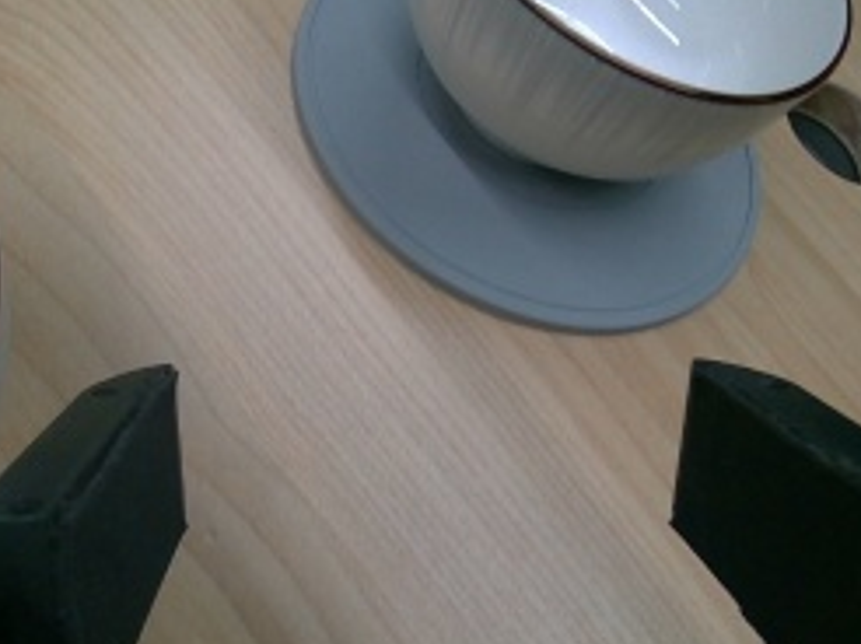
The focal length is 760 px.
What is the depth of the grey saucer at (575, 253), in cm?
23.1
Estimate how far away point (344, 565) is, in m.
0.174
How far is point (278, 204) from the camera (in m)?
0.208
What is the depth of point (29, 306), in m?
0.179
